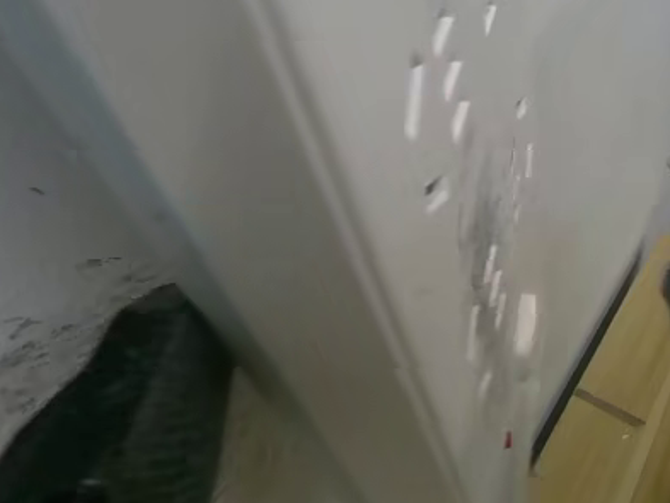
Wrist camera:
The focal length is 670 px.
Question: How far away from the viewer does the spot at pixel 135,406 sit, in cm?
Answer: 6.5 cm.

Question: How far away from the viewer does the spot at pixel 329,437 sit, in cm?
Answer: 8.8 cm.

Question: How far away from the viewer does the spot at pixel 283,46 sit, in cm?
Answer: 5.5 cm.

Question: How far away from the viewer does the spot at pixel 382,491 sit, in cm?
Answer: 9.9 cm.

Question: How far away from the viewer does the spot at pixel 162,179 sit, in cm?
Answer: 6.4 cm.

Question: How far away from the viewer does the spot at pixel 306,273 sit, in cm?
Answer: 6.8 cm.

